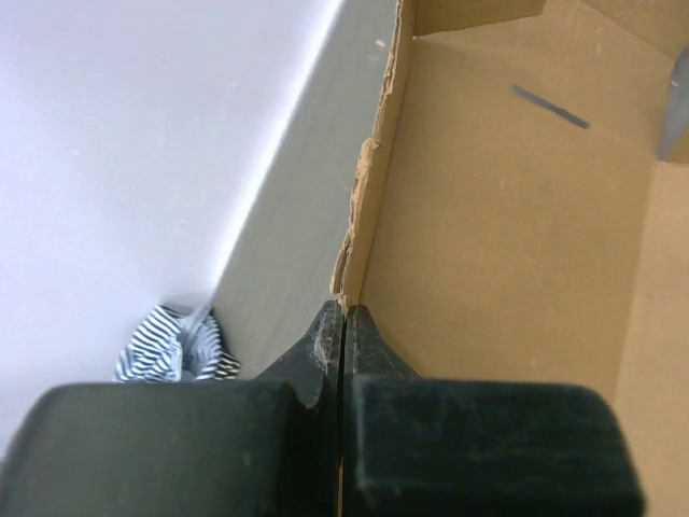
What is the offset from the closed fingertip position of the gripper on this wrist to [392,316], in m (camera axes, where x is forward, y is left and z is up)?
(0.050, -0.024, -0.009)

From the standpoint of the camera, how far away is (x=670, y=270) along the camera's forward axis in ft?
0.73

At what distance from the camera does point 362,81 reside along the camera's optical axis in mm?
505

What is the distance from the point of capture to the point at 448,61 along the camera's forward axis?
0.712 ft

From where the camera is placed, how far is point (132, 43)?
0.47 m

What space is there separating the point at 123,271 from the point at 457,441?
644 mm

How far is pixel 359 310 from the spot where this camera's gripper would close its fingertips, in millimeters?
17

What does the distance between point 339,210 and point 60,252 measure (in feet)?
1.18

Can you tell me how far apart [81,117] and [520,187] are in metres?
0.48

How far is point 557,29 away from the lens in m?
0.22

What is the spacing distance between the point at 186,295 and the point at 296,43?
1.342 feet

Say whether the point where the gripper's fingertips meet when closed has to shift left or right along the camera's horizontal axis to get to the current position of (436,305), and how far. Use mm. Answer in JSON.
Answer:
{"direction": "right", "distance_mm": 47}

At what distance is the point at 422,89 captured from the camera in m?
0.21

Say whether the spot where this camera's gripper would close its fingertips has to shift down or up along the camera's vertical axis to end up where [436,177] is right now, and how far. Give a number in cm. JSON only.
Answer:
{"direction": "up", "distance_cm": 5.9}

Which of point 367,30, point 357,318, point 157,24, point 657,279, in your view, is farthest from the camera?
point 367,30

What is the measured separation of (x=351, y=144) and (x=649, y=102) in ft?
1.05

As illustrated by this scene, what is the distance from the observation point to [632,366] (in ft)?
0.75

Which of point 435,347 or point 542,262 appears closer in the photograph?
point 435,347

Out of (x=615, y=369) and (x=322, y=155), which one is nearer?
(x=615, y=369)

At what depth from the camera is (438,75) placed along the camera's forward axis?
0.710 ft

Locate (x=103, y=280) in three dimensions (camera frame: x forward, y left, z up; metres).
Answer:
(0.580, 0.334, -0.028)

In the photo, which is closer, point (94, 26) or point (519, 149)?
point (519, 149)

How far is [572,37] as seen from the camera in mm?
224

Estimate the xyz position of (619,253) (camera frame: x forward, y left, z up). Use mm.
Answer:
(233, -153, 4)

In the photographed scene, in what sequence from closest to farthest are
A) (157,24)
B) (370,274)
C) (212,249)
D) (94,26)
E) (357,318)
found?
(357,318) < (370,274) < (94,26) < (157,24) < (212,249)

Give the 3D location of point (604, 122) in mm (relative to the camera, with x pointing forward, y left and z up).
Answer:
(230, -143, 76)

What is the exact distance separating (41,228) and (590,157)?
0.57 meters
